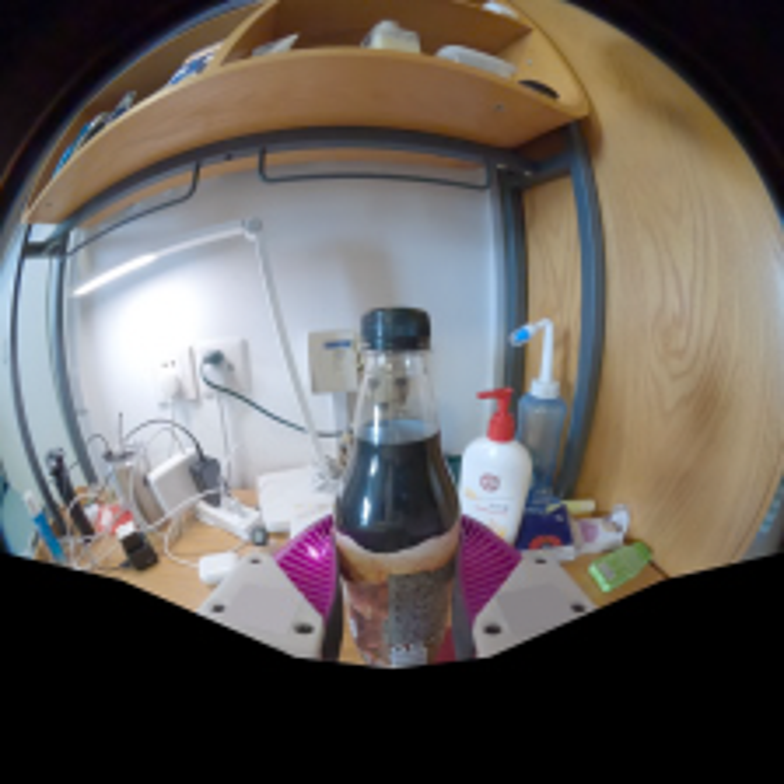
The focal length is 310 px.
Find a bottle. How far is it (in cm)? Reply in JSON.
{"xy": [397, 505], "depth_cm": 9.2}
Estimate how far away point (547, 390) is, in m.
0.36
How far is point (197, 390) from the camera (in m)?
0.41
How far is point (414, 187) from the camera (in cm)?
41.8
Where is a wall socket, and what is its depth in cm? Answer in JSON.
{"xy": [236, 372], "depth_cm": 42.2}
